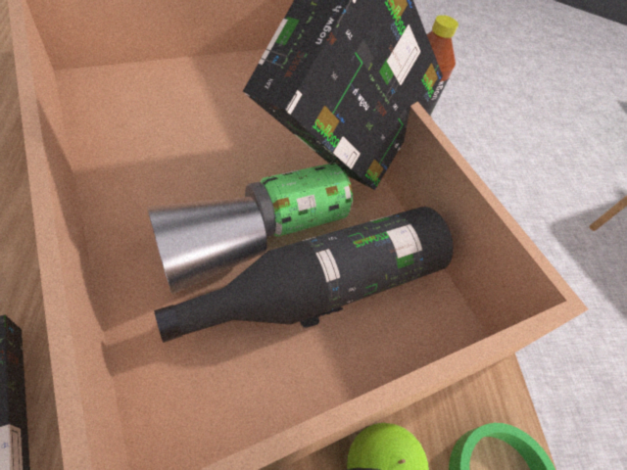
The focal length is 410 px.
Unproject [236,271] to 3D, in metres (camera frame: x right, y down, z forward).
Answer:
(-0.084, 0.040, 0.451)

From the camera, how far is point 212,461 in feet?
1.136

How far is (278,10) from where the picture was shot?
65.0 cm

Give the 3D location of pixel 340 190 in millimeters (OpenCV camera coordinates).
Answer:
(30, -50, 459)

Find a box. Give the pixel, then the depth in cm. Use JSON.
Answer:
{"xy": [348, 79], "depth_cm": 37.4}

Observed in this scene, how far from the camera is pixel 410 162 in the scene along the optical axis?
19.79 inches

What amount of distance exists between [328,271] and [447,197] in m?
0.173

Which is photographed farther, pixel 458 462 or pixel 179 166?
pixel 179 166

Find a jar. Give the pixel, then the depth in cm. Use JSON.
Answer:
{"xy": [302, 199], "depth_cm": 44.2}

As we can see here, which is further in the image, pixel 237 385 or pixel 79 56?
pixel 79 56

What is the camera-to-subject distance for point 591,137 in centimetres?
189.6

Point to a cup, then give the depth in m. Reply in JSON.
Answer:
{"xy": [206, 238], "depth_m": 0.379}

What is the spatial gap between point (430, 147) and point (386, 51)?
12.0 cm

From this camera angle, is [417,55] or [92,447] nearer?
[92,447]

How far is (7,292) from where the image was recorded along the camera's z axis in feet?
1.316

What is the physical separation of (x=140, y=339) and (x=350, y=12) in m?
0.348

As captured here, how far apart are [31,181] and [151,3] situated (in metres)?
0.359

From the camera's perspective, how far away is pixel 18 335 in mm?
371

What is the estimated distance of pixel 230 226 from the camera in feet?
1.282

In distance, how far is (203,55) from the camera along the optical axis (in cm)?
65.8

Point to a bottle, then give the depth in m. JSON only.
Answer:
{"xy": [320, 274], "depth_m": 0.382}
